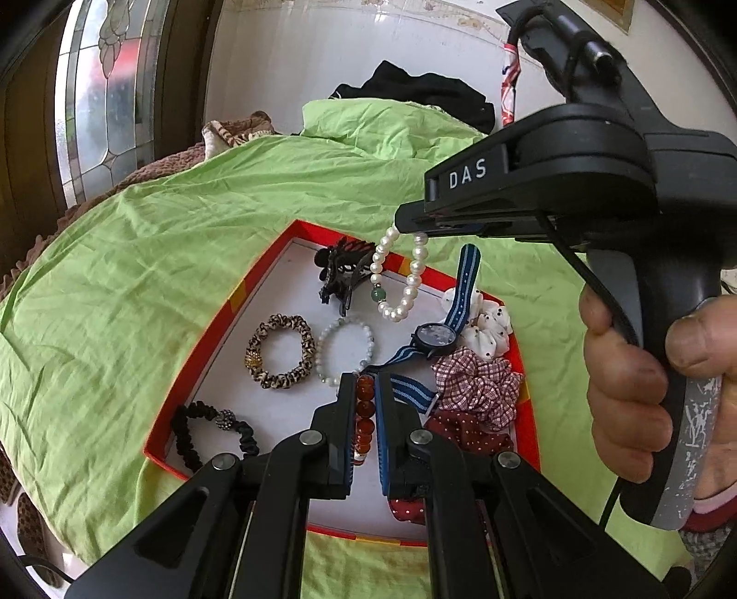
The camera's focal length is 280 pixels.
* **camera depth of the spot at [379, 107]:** 492 millimeters
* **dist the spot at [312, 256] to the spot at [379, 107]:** 430 millimeters
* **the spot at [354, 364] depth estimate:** 219 millimeters
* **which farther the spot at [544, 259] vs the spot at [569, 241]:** The spot at [544, 259]
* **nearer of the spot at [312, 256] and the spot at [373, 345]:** The spot at [373, 345]
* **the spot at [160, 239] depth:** 236 millimeters
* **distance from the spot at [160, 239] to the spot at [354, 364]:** 240 millimeters
